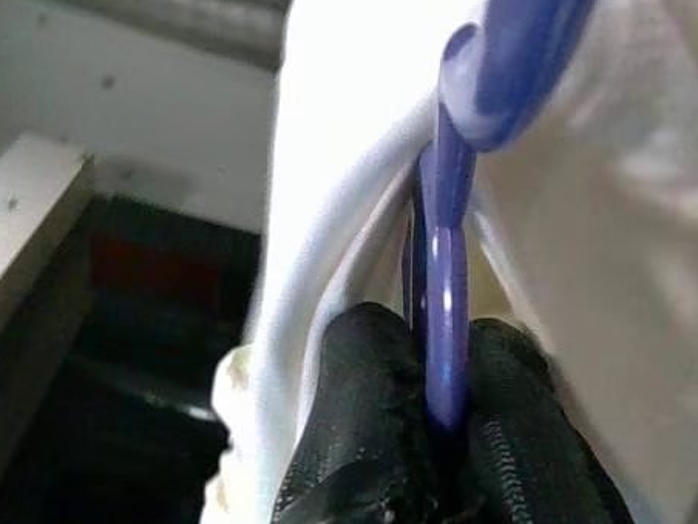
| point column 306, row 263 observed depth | 11 cm |
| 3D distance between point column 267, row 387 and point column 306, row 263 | 3 cm |
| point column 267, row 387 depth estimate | 12 cm |
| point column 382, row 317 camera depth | 9 cm |
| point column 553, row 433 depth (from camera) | 6 cm |
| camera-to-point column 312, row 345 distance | 11 cm |
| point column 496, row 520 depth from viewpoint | 6 cm |
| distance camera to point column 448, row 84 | 6 cm |
